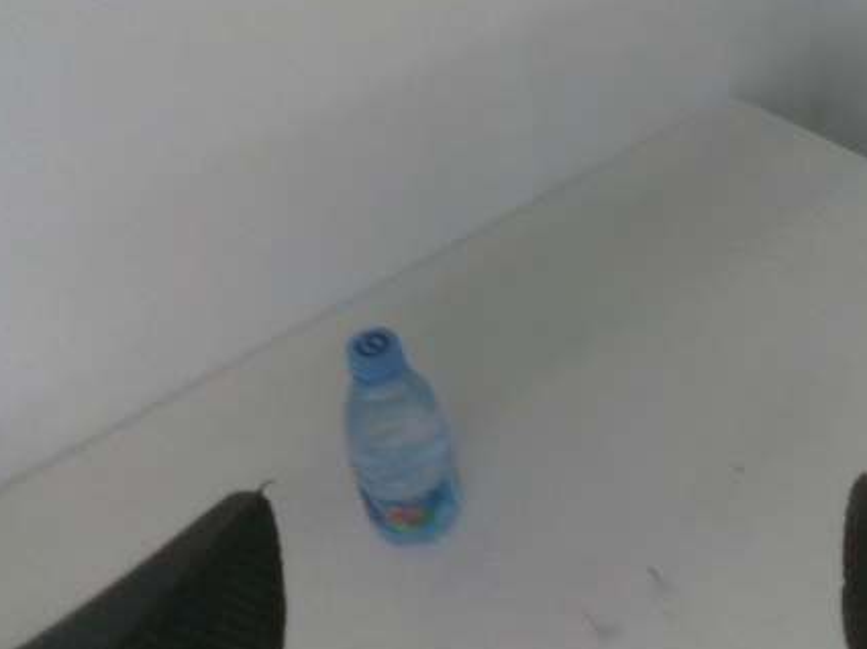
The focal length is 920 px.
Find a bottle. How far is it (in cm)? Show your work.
Pixel: (398, 433)
Edges: (346, 444), (447, 427)
Size in the image = √((447 − 346)² + (444 − 427)²) = 102 px
Real size ≈ 6.2 cm
Depth = focal length × real size ÷ size in the image = 920 × 6.2 ÷ 102 = 55.9 cm
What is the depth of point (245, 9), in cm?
59.6
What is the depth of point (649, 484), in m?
0.628
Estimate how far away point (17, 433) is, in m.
0.662
